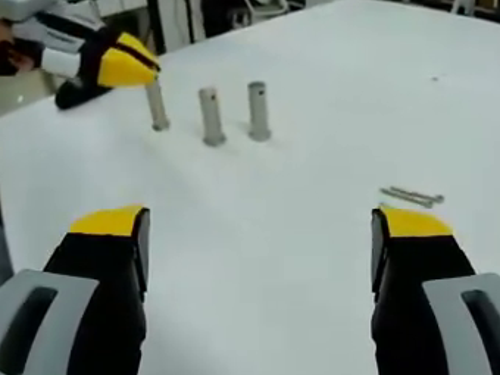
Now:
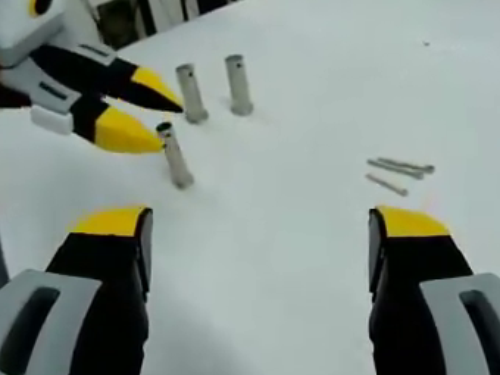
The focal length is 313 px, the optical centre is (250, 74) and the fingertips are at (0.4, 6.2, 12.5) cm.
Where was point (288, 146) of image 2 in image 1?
[303, 172]
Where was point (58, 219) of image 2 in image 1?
[60, 224]
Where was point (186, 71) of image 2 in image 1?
[208, 94]
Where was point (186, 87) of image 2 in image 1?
[206, 110]
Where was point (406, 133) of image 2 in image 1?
[415, 163]
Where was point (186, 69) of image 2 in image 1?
[208, 92]
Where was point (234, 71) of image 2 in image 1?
[256, 97]
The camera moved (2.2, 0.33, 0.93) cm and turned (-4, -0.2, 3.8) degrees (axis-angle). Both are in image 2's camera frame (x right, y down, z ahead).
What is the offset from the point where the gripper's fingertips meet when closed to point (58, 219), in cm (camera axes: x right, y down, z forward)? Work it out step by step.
In image 1: (60, 224)
Lens distortion: too large to triangulate
Estimated depth ≈ 22.1 cm
Right of the camera ≈ -17.5 cm
Down from the camera ≈ 13.2 cm
From the fingertips = (right, down, depth) − fingertips = (-17.5, 13.2, 22.1) − (0.4, 6.2, 12.5) = (-17.9, 7.0, 9.6) cm
Between the fingers? no
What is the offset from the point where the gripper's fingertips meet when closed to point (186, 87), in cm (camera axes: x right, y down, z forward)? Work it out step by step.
In image 1: (206, 110)
Lens distortion: small
Without the rotation = (206, 110) rotated by (4, 0.2, -3.8) degrees = (209, 91)
Disparity in x = 209 − 186 = 23 px
Pixels from centre = 209 − 250 = -41 px
Depth = (focal length × move right − pixels from centre × move ahead) / disparity = (313 × 2.2 − (-41) × 0.93) / 23 = (688.6 − (-38.13)) / 23 = 726.73 / 23 = 31.6 cm
Right of the camera ≈ -6.7 cm
Down from the camera ≈ 1.4 cm
From the fingertips = (right, down, depth) − fingertips = (-6.7, 1.4, 31.6) − (0.4, 6.2, 12.5) = (-7.1, -4.8, 19.1) cm
Between the fingers? no
